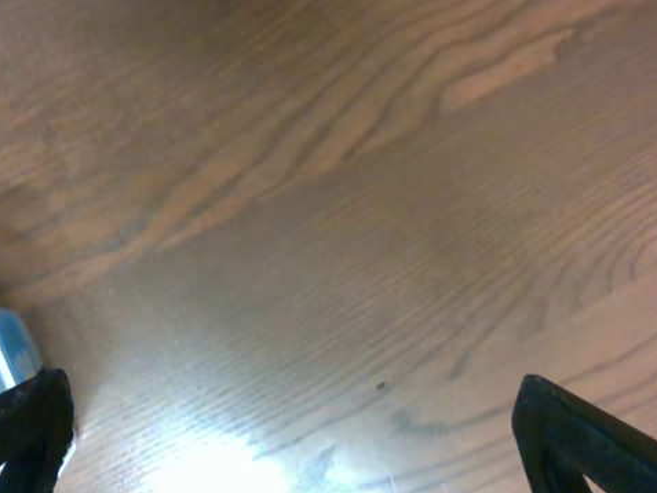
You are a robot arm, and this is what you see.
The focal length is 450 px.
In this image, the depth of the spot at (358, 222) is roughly 32.1 cm.
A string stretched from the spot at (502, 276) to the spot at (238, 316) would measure 19.6 cm.
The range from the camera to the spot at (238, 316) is 30.7 cm.
